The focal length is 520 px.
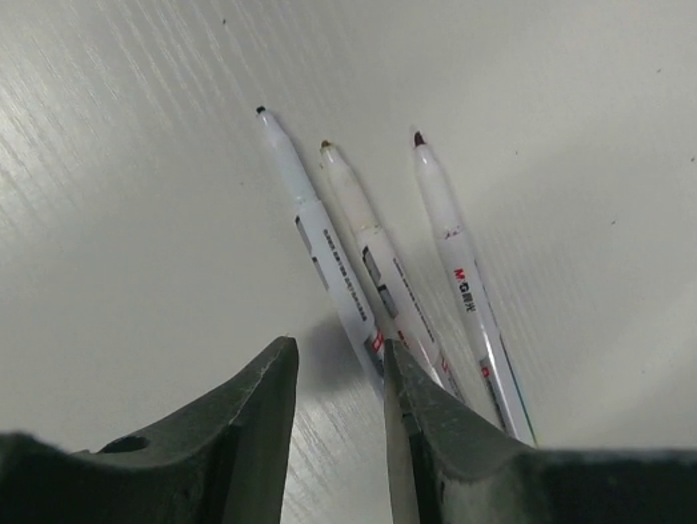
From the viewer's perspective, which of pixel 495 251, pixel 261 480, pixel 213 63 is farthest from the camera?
pixel 495 251

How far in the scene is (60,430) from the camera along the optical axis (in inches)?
6.12

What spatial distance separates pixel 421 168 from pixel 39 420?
13.8 centimetres

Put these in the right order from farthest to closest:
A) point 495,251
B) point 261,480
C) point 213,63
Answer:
1. point 495,251
2. point 213,63
3. point 261,480

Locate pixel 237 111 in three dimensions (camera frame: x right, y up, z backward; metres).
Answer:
(-0.032, 0.043, -0.153)

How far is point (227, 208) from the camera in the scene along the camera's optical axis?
0.16 metres

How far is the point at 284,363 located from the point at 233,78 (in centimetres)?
8.4

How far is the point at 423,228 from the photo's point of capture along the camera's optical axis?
6.62 inches

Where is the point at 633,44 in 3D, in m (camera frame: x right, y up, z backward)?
(0.095, 0.072, -0.173)

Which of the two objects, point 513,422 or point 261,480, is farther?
point 513,422

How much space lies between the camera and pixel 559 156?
173mm

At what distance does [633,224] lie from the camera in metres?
0.18

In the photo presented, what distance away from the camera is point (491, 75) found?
166 mm

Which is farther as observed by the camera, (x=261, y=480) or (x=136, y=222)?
(x=136, y=222)

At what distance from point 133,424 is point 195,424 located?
0.09 m

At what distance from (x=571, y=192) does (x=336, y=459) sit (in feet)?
0.40

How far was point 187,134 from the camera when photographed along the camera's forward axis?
152 millimetres

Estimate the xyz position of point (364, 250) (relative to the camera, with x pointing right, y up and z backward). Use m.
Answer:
(0.005, 0.004, -0.162)

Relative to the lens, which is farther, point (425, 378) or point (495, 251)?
point (495, 251)

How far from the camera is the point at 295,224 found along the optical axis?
0.526ft

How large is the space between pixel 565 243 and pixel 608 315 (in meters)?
0.03

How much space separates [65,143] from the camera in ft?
0.48

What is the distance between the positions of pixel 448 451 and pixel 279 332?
99 millimetres
